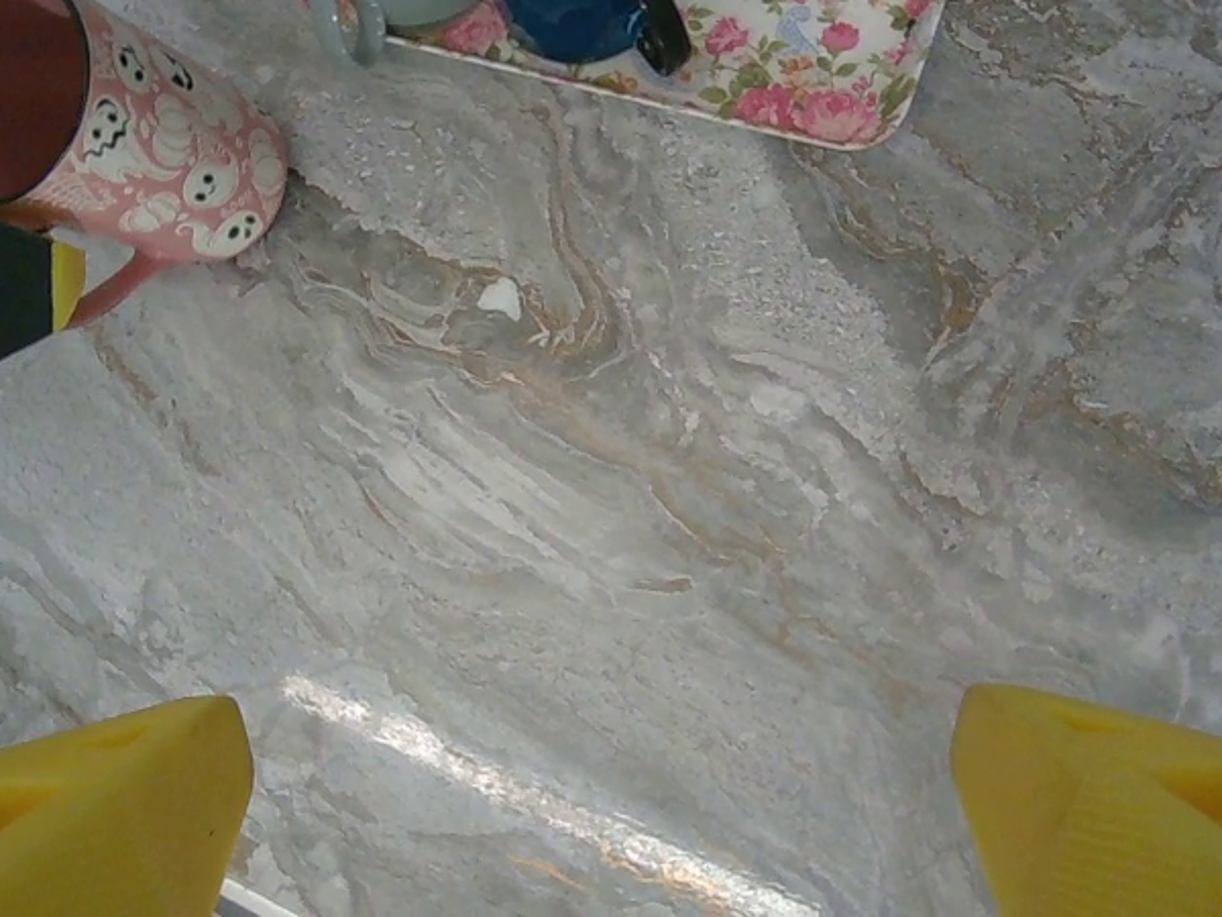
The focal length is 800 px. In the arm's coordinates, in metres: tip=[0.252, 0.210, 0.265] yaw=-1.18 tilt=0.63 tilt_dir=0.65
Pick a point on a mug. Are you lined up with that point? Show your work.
Mug: pixel (145, 133)
Spot straight below the gripper: (709, 605)
Gap right in the picture: about -0.195 m
Gap up in the picture: about 0.180 m
Picture right, in the arm's axes = (cos(yaw), sin(yaw)) = (cos(-1.18), sin(-1.18)) = (0.381, -0.925)
Picture up, in the arm's axes = (-sin(yaw), cos(yaw)) = (0.925, 0.381)
Move = gap right * picture right + gap up * picture up = -0.195 * (0.381, -0.925) + 0.180 * (0.925, 0.381) = (0.092, 0.249) m
Target = tip + move = (0.252, 0.210) + (0.092, 0.249) = (0.344, 0.459) m
Distance to move = sqrt(0.092^2 + 0.249^2) = 0.265 m
Lined up (within 0.02 m)? 0.265 >= 0.02, so no
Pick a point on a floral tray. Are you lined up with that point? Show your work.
Floral tray: pixel (815, 62)
Spot straight below the gripper: (709, 605)
Gap right in the picture: about 0.058 m
Gap up in the picture: about 0.236 m
Picture right, in the arm's axes = (cos(yaw), sin(yaw)) = (cos(-1.18), sin(-1.18)) = (0.381, -0.925)
Picture up, in the arm's axes = (-sin(yaw), cos(yaw)) = (0.925, 0.381)
Move = gap right * picture right + gap up * picture up = 0.058 * (0.381, -0.925) + 0.236 * (0.925, 0.381) = (0.240, 0.036) m
Target = tip + move = (0.252, 0.210) + (0.240, 0.036) = (0.492, 0.246) m
Distance to move = sqrt(0.240^2 + 0.036^2) = 0.243 m
Lined up (within 0.02 m)? 0.243 >= 0.02, so no
